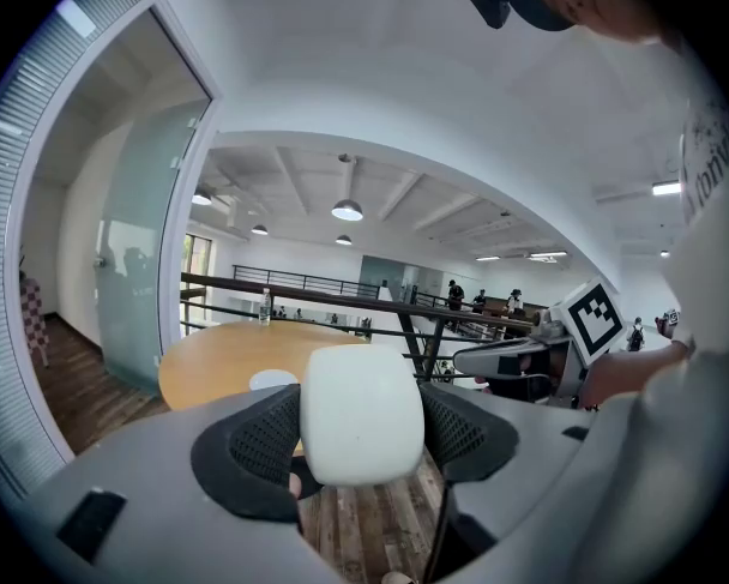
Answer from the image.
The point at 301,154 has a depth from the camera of 3.33 meters.
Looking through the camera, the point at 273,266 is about 6.74 meters away.
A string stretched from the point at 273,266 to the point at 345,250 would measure 3.00 meters.
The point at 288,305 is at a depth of 6.70 meters.
